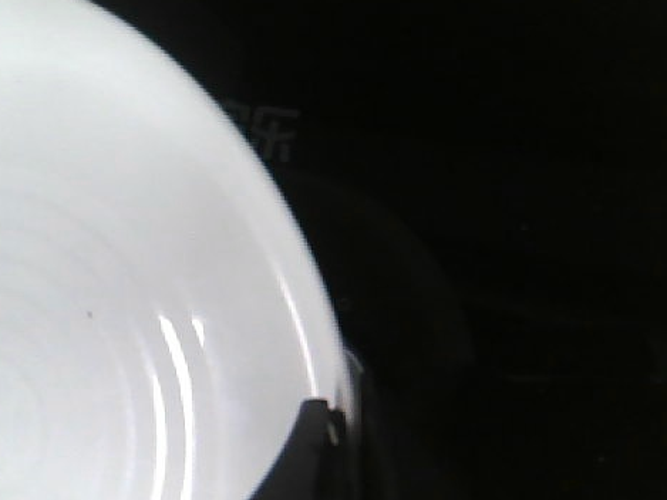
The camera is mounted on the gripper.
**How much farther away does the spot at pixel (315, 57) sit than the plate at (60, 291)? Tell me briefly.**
Around 0.048 m deeper.

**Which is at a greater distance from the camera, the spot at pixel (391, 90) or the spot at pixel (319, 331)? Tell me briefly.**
Looks like the spot at pixel (391, 90).

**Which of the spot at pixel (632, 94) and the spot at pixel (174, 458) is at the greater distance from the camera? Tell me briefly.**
Farther: the spot at pixel (632, 94)

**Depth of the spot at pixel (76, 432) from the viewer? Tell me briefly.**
Maybe 0.143 m.

